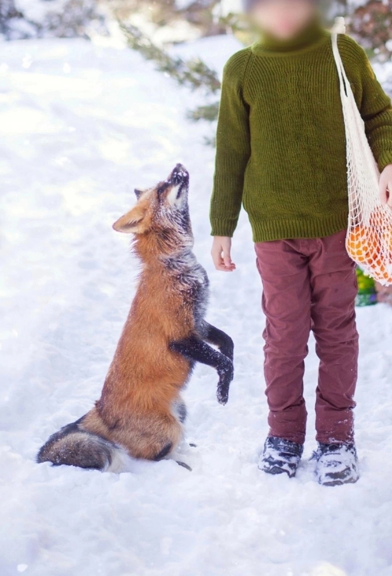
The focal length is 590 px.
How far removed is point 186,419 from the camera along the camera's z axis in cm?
236

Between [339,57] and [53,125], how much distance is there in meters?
3.34

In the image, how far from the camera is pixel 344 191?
2094 mm

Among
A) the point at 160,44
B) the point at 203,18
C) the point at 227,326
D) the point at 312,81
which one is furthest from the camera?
the point at 160,44

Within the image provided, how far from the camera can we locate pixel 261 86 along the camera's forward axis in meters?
2.06

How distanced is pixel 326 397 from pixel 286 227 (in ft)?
2.28

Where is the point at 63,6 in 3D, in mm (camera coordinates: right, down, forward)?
(-2368, -5005, 10445)

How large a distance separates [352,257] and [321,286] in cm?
20

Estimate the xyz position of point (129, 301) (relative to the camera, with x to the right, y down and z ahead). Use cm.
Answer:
(-35, 7, 314)

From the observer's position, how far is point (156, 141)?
4879mm

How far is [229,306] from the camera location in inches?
137

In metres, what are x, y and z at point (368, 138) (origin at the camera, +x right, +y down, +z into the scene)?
(0.62, -0.54, 2.11)

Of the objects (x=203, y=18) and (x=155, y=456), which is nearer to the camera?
(x=155, y=456)

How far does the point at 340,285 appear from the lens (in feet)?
7.04

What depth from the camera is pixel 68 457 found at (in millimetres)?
2094

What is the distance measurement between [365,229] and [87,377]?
1.41 m

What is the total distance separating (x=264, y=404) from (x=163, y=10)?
5.07 m

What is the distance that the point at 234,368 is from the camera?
2945 millimetres

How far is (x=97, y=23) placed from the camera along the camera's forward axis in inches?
420

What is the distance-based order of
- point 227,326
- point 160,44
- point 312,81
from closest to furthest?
point 312,81
point 227,326
point 160,44

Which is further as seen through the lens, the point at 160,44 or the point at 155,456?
the point at 160,44

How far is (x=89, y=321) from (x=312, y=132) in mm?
1535

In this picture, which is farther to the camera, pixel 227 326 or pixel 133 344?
pixel 227 326
